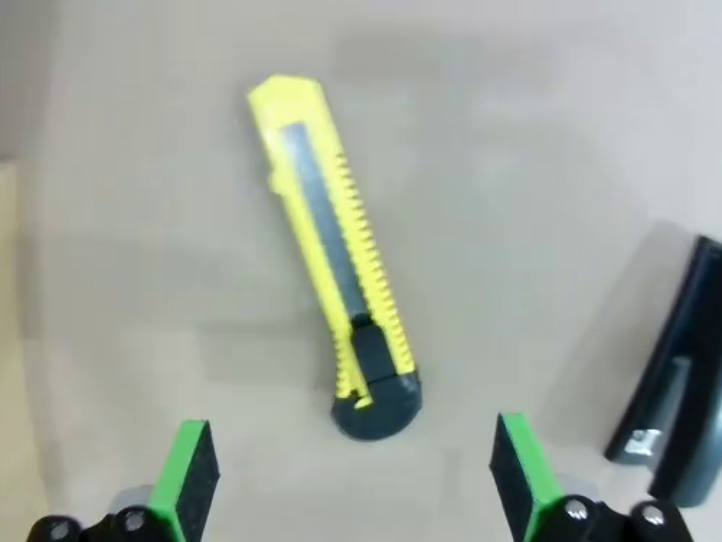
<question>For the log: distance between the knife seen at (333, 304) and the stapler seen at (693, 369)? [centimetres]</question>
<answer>15.5 centimetres.</answer>
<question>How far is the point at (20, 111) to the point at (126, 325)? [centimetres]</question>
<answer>9.7 centimetres.</answer>
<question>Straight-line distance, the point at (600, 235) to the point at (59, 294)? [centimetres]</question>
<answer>22.2 centimetres.</answer>
